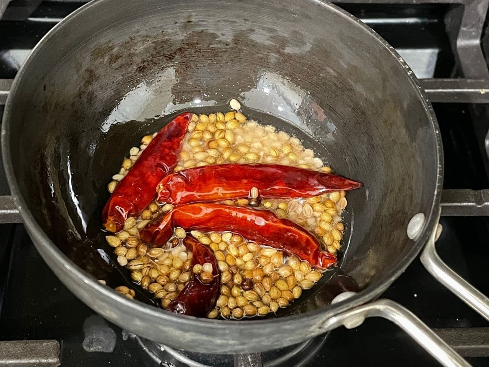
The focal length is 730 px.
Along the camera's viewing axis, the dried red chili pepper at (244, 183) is 28 centimeters out.
